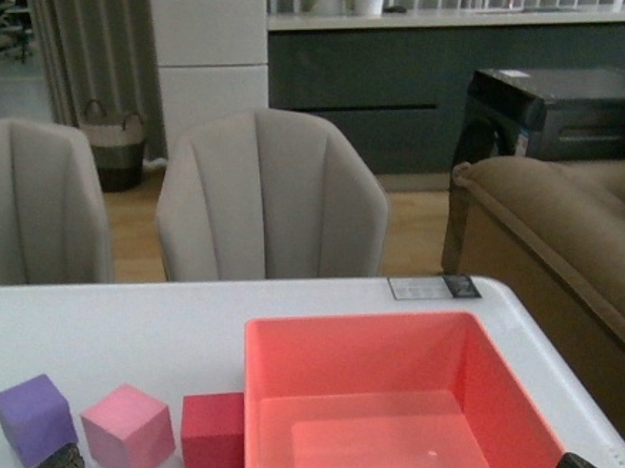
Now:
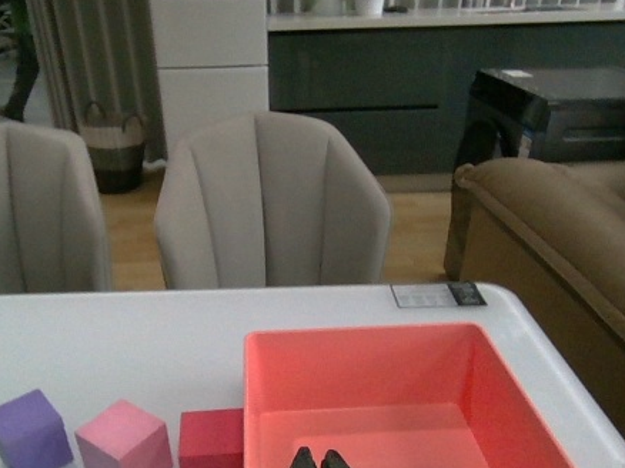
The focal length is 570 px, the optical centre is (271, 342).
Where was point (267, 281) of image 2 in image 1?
[266, 275]
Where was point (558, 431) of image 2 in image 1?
[549, 417]
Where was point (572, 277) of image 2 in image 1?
[567, 273]
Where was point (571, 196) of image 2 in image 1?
[566, 193]
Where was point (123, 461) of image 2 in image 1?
[127, 442]
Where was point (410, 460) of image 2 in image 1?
[405, 443]
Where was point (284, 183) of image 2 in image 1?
[284, 178]
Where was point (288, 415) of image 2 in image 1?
[287, 401]
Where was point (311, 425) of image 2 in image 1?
[310, 410]
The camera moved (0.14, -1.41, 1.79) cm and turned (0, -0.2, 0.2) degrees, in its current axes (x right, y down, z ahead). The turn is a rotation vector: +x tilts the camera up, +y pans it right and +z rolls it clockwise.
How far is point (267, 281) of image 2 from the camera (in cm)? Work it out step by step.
Match in image 1: (266, 275)
Lens distortion: small
With the camera's turn undone = (266, 275) rotated by (0, 0.2, -0.2) degrees = (268, 275)
Shift in y = 275 - 281 = -6 px, too small to triangulate
Depth ≈ 115.1 cm
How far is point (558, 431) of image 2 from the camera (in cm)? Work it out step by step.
Match in image 1: (549, 417)
Lens distortion: small
With the camera's turn undone = (549, 417) rotated by (0, 0.2, -0.2) degrees = (552, 416)
Shift in y = 416 - 431 = -15 px
Pixels from centre = 416 - 342 = 74 px
Depth = (focal length * move down - pixels from centre * move ahead) / shift = (570 * (-1.41) - 74 * 1.79) / (-15) = (-803.7 - 132.46) / (-15) = -936.16 / (-15) = 62.4 cm
